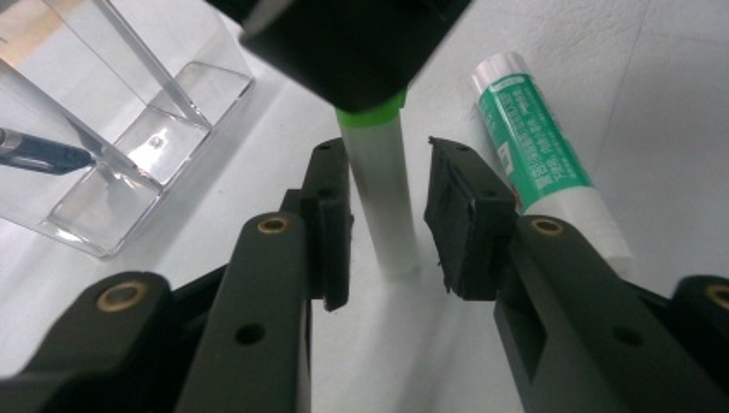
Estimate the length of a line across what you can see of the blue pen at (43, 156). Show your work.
Real size ≈ 1.2 cm
Edge pixels: (40, 171), (48, 139)
Apparent size = √((48 − 40)² + (171 − 139)²) = 33 px
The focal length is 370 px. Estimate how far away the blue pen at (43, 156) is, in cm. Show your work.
Distance = focal length × real size / apparent size = 370 × 1.2 / 33 = 13.5 cm
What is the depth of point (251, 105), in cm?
20.8
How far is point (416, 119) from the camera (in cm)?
18.0
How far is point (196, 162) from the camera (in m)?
0.196
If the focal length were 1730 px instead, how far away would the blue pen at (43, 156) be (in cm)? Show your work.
Distance = focal length × real size / apparent size = 1730 × 1.2 / 33 = 62.9 cm
